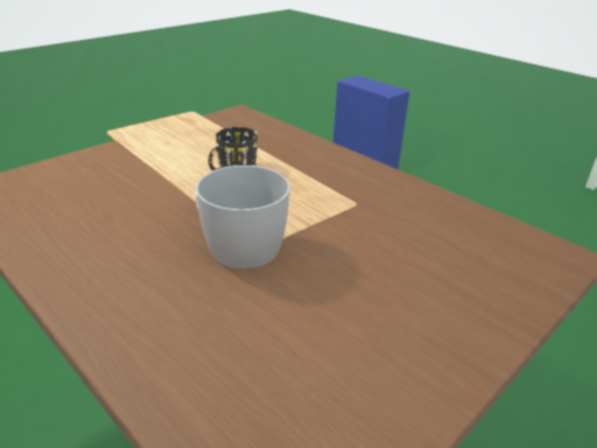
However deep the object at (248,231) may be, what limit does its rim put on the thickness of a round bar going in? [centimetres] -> 14
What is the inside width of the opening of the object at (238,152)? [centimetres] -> 8
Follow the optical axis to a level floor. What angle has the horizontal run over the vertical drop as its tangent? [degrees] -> 57
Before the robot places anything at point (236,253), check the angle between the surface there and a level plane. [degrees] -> 79
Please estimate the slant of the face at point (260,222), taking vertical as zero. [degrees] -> 2
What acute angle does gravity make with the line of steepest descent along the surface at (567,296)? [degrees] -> 89
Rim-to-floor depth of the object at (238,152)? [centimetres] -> 8
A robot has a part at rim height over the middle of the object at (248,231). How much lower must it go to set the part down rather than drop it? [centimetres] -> 12
